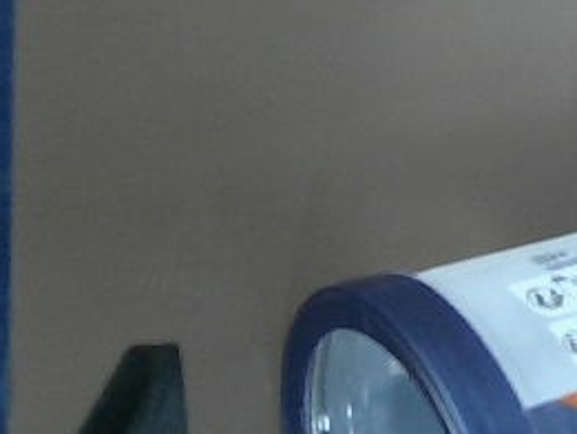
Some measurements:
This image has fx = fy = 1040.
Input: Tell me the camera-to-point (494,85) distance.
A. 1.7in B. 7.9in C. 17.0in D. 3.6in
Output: B. 7.9in
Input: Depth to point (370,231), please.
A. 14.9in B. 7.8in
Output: B. 7.8in
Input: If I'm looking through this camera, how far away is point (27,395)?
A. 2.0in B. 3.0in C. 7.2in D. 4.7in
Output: C. 7.2in
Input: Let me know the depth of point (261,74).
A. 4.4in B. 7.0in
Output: B. 7.0in
